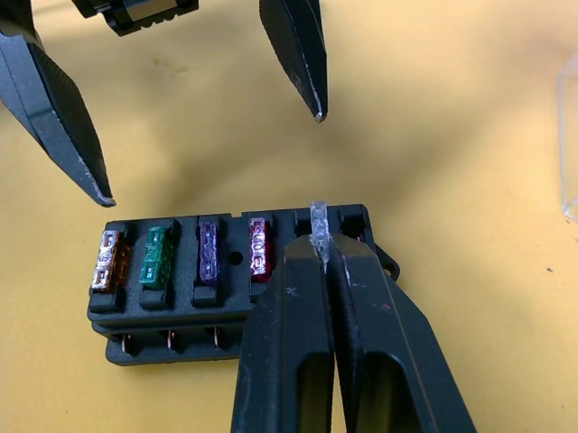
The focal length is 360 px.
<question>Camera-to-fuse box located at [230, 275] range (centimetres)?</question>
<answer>11.5 centimetres.</answer>
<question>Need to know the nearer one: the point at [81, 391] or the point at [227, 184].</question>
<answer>The point at [81, 391].</answer>
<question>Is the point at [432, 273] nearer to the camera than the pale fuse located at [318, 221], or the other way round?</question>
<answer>The pale fuse located at [318, 221].</answer>
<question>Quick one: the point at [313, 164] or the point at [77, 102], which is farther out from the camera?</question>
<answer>The point at [313, 164].</answer>
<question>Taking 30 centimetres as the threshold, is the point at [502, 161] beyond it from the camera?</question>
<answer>No.</answer>
